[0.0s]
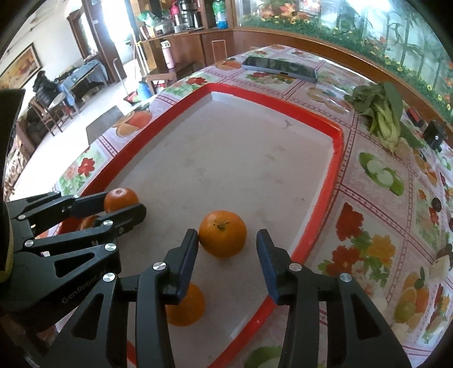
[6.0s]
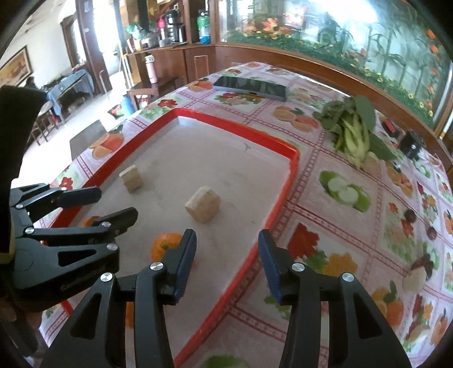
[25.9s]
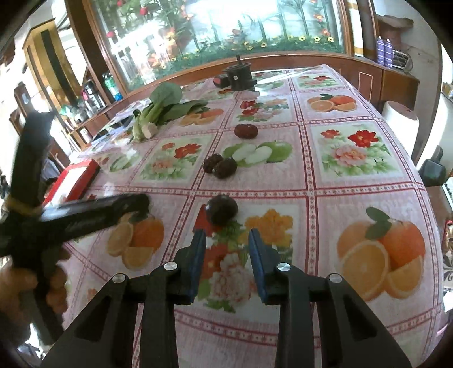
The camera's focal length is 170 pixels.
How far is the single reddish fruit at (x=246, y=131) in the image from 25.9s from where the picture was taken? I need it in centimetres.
21.8
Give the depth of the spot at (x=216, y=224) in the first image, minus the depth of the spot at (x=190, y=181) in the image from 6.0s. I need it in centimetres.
-8.2
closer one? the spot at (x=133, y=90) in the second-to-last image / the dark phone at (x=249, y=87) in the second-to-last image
dark phone at (x=249, y=87) in the second-to-last image
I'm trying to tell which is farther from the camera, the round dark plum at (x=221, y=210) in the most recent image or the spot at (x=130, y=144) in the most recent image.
spot at (x=130, y=144) in the most recent image
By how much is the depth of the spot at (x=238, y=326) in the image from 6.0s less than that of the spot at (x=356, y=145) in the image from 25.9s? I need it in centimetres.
3.9
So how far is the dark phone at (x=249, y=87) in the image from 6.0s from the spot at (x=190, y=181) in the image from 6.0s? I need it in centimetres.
26.7
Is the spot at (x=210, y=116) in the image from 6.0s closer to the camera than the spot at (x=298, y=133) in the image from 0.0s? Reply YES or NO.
NO
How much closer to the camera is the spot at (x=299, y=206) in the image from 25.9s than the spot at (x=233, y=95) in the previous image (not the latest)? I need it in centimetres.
19.0
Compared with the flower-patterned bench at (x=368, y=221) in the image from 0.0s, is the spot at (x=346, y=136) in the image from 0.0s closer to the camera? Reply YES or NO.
NO
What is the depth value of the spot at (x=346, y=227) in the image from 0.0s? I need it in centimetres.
13.4
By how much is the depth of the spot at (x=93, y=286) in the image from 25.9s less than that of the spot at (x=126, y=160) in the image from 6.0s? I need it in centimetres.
7.6
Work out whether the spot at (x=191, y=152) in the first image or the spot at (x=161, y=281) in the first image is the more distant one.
spot at (x=191, y=152) in the first image
